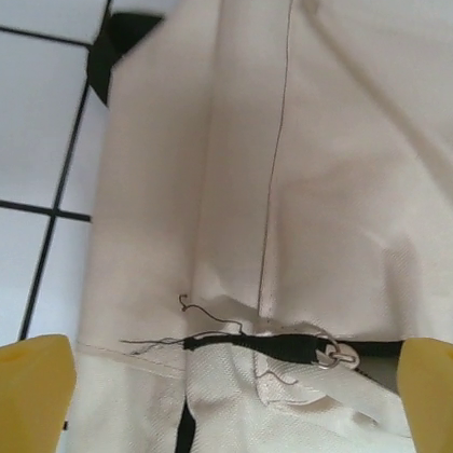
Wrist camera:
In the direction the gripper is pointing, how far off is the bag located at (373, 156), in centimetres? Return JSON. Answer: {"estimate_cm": 9.9}
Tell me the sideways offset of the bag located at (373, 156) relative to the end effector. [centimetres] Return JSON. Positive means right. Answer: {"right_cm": 5.7}
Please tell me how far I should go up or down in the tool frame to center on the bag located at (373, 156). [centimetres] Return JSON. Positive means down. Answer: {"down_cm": -1.0}
